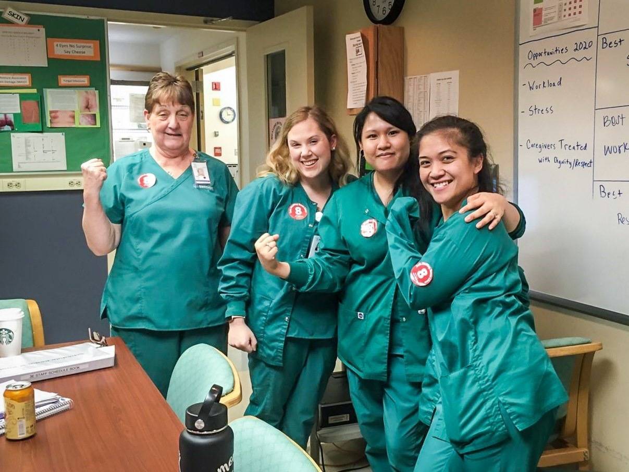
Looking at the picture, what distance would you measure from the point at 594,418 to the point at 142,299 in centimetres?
158

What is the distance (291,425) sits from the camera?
200cm

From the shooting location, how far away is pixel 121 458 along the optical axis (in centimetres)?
113

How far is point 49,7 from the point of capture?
11.4ft

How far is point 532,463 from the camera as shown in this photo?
1.48 m

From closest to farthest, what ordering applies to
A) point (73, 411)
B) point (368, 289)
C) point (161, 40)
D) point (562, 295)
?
1. point (73, 411)
2. point (368, 289)
3. point (562, 295)
4. point (161, 40)

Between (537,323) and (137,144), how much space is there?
17.7ft

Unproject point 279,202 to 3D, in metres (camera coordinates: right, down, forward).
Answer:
(-0.11, -0.11, 1.95)

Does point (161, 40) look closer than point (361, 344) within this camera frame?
No

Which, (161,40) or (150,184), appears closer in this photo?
(150,184)

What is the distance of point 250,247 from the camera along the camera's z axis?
1962 mm

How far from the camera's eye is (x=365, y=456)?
265 centimetres

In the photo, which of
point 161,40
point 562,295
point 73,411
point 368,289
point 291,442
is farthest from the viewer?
point 161,40

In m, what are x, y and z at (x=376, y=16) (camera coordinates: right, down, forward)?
(0.31, -1.09, 3.03)

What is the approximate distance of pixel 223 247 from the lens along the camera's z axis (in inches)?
85.7

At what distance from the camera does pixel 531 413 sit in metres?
1.38

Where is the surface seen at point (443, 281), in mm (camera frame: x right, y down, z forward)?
(306, 108, 1446)

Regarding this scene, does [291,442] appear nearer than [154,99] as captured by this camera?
Yes

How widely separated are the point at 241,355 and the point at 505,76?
2.30 m

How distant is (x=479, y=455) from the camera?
56.2 inches

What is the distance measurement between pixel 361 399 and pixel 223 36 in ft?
11.4

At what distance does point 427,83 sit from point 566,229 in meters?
1.00

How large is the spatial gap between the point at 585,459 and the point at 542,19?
59.4 inches
